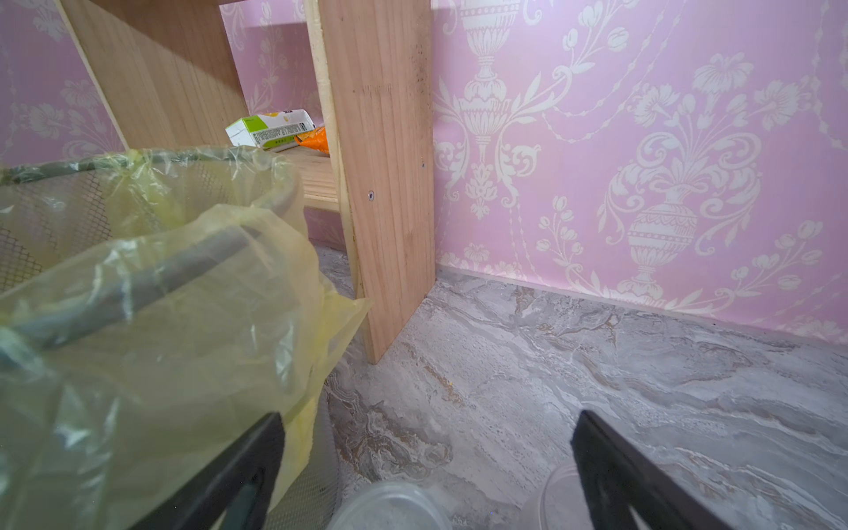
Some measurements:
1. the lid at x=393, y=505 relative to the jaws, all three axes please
Left by 29 mm; down by 215 mm; forward by 84 mm
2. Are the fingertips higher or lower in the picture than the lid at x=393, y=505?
Higher
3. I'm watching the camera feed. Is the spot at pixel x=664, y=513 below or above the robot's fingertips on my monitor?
Below
